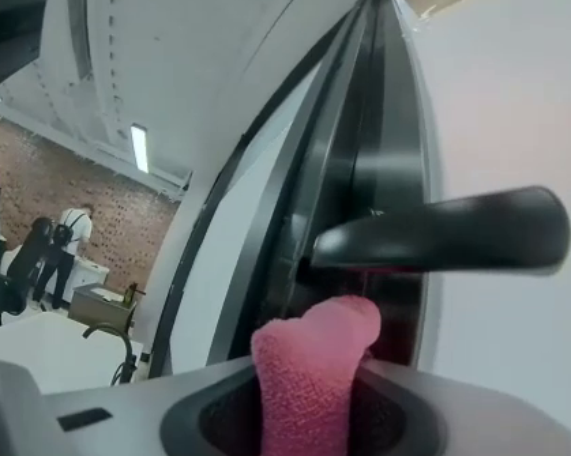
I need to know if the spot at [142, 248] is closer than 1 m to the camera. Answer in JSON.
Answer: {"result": false}
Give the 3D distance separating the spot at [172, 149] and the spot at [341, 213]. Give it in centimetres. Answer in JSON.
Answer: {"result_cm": 309.6}
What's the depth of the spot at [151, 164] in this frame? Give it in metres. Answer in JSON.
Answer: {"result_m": 3.018}
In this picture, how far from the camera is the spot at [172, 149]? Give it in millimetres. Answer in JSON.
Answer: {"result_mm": 2608}
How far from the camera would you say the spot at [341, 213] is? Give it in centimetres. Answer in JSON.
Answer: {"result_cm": 17.8}
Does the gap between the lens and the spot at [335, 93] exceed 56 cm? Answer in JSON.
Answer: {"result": false}
